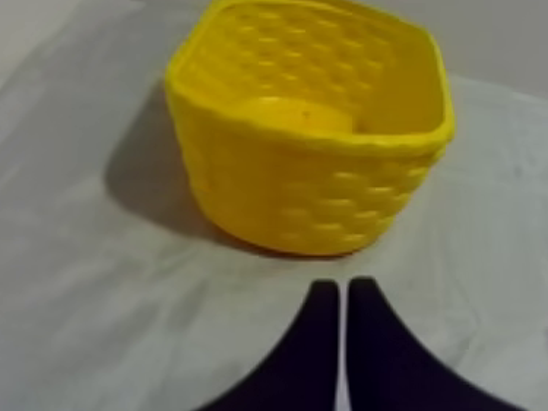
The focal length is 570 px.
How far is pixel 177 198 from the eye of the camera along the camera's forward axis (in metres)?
0.43

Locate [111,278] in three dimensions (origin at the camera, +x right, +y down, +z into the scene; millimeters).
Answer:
(-107, 48, 361)

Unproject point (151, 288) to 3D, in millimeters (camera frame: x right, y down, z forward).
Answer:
(-80, 54, 359)

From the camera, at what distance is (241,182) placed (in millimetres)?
349

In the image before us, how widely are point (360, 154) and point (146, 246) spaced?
0.16m

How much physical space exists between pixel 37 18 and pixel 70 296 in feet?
1.13

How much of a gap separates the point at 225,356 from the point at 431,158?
0.17 metres

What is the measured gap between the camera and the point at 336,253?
398 millimetres

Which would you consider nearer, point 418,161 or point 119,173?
point 418,161

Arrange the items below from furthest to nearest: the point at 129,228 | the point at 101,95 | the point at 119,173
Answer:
the point at 101,95 → the point at 119,173 → the point at 129,228

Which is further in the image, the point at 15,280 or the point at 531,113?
the point at 531,113

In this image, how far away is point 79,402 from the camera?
28.9 cm

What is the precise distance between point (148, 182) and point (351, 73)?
8.71 inches

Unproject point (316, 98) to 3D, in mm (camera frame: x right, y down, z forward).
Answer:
(41, -105, 548)

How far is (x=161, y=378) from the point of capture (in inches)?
12.23

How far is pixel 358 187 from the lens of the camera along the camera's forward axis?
345 mm

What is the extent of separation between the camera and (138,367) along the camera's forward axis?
0.31 metres

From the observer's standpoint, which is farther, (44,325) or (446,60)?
(446,60)

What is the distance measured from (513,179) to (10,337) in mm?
456

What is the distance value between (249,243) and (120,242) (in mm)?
92

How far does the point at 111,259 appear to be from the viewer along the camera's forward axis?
37.2 centimetres

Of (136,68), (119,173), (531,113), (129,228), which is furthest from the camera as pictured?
(531,113)

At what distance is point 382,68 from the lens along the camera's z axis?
0.51 m
